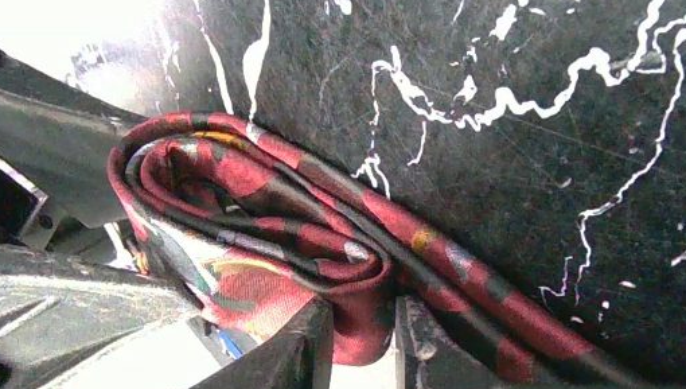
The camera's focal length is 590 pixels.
Compute the depth of the spot at pixel (564, 113) in camera coordinates.
[A] 15.4 cm
[B] 8.9 cm
[B] 8.9 cm
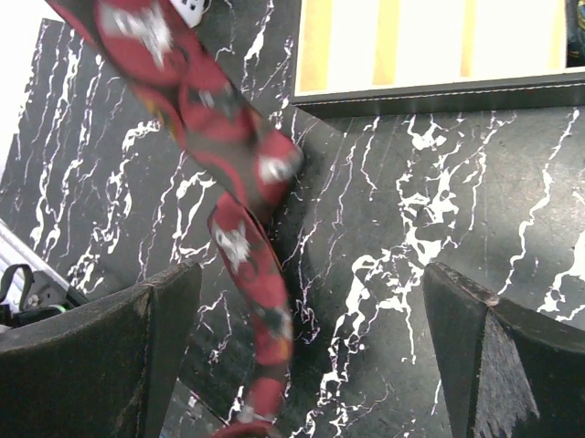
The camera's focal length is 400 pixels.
Compute the depth of the spot at pixel (489, 26) in camera coordinates.
[A] 40.1 cm
[B] 26.4 cm
[B] 26.4 cm
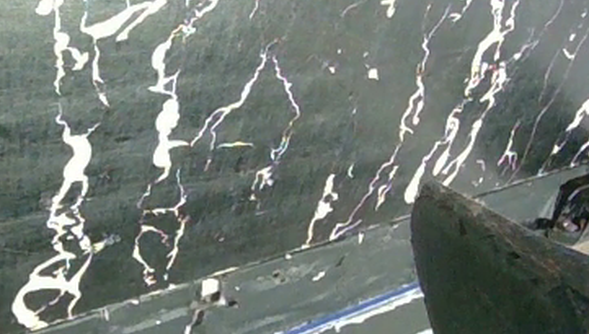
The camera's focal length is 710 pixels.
Compute the depth of the spot at pixel (454, 36) in camera coordinates.
[A] 16.1 cm
[B] 31.8 cm
[C] 8.2 cm
[D] 62.6 cm
[B] 31.8 cm
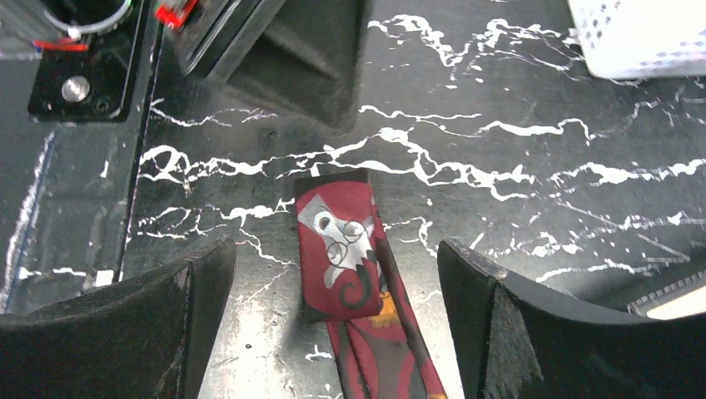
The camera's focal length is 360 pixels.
Compute the depth of the spot at pixel (67, 306) in camera coordinates.
[A] 13.6 cm
[B] 23.7 cm
[C] 7.8 cm
[C] 7.8 cm
